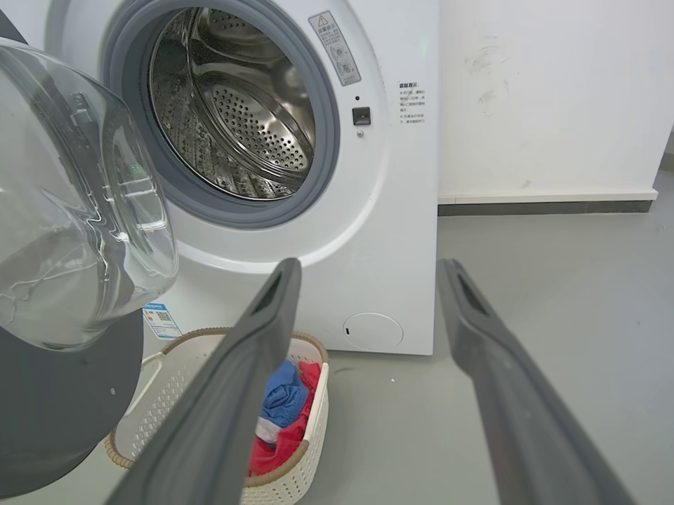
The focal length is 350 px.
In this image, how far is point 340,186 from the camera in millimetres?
502

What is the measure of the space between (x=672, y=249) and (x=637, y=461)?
64.4 cm

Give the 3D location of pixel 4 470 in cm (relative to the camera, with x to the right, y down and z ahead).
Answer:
(-20.7, 13.6, 21.7)

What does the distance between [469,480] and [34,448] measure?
52.4cm

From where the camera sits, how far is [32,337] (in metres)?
0.254

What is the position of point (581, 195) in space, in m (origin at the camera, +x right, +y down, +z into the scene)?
(0.730, -0.171, 0.975)

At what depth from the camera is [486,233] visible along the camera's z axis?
3.320ft

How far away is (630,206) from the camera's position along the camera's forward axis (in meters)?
0.974

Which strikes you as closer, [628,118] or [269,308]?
[269,308]

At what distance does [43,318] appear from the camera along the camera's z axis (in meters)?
0.260

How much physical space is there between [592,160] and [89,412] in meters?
1.189

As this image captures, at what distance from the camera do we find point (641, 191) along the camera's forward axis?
94.4 centimetres

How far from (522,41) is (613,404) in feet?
2.699

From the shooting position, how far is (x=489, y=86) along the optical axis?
0.876 metres

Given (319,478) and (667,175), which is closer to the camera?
(319,478)

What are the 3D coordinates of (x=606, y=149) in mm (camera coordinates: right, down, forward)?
(751, -288, 900)

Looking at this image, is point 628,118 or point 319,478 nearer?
point 319,478

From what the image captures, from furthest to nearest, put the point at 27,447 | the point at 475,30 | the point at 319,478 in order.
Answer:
the point at 475,30 > the point at 319,478 > the point at 27,447

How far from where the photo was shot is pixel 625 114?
2.767 feet

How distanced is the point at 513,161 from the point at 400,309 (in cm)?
65.7

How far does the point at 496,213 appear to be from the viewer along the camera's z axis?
3.506 feet

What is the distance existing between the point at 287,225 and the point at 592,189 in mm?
942

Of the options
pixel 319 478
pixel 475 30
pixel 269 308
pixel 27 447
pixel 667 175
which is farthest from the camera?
pixel 667 175
